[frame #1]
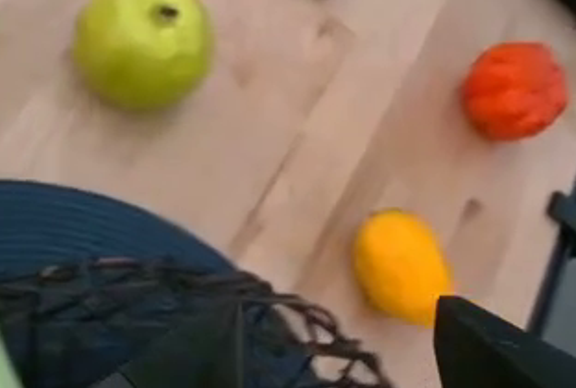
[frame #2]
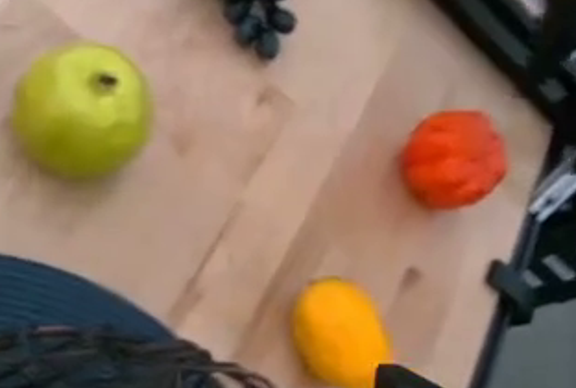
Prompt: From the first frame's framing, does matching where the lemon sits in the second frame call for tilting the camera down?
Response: no

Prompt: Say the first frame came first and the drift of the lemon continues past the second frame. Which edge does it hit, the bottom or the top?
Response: the bottom

